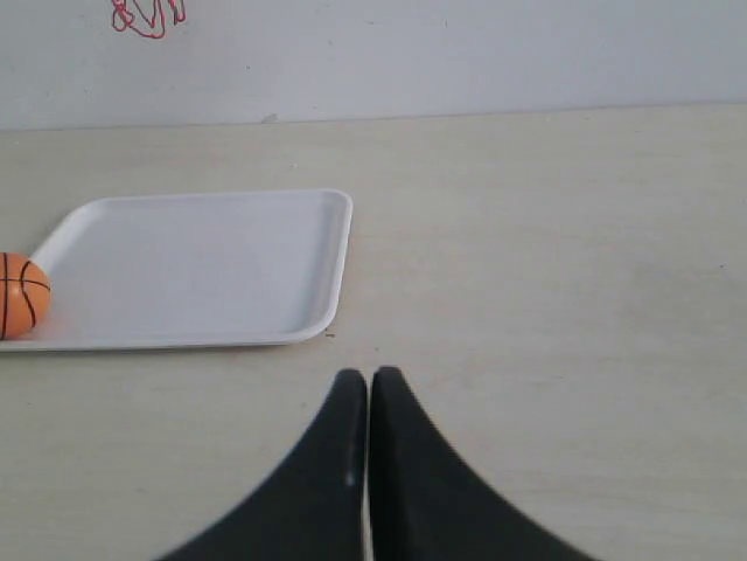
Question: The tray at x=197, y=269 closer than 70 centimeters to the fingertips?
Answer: yep

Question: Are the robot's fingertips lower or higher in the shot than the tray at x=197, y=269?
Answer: lower

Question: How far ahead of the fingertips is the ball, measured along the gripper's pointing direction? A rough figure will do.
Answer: roughly 26 centimeters

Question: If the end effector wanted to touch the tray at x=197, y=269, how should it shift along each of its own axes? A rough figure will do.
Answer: left: 13 centimeters, then down: 10 centimeters, then forward: 33 centimeters

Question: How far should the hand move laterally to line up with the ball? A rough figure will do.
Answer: left: 23 centimeters

